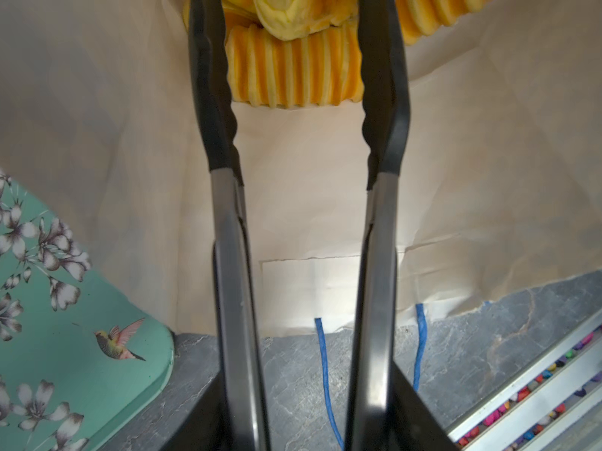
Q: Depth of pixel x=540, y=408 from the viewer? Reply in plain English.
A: Its depth is about 0.240 meters.
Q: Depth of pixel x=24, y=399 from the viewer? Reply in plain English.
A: Its depth is about 0.264 meters.
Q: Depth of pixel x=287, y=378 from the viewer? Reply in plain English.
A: Its depth is about 0.253 meters.
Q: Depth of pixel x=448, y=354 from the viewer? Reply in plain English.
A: Its depth is about 0.245 meters.
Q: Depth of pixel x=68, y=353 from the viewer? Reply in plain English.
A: Its depth is about 0.264 meters.
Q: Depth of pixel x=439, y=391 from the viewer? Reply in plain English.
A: Its depth is about 0.244 meters.
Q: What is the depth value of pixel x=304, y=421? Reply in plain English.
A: Maybe 0.249 meters.
